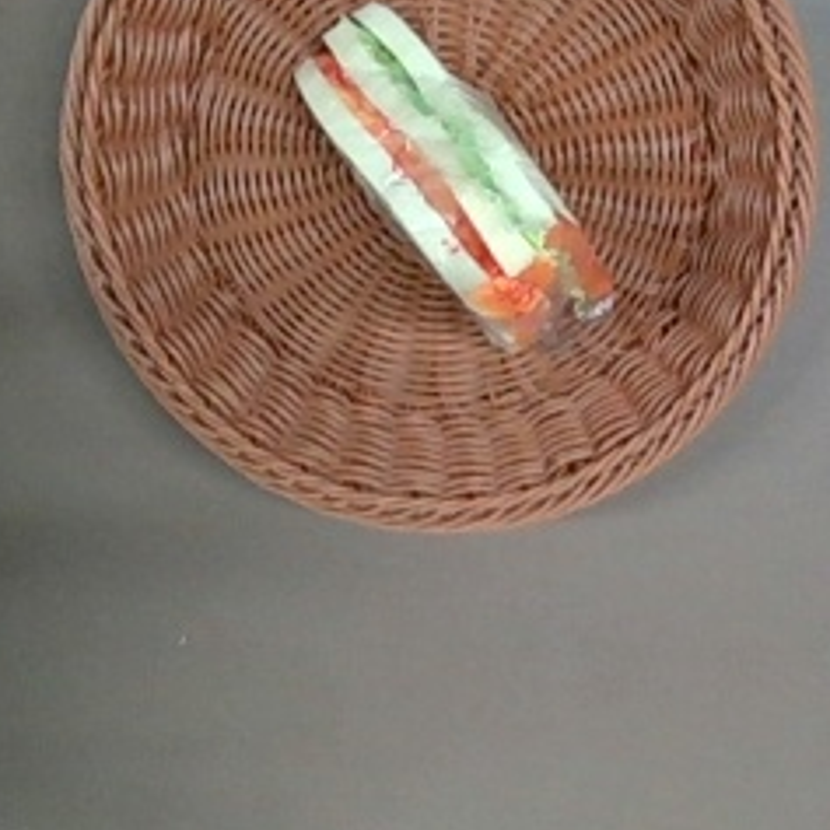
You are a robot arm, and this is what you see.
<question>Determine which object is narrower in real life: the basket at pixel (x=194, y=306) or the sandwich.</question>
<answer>the sandwich</answer>
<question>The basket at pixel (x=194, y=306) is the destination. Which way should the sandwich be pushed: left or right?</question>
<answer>left</answer>
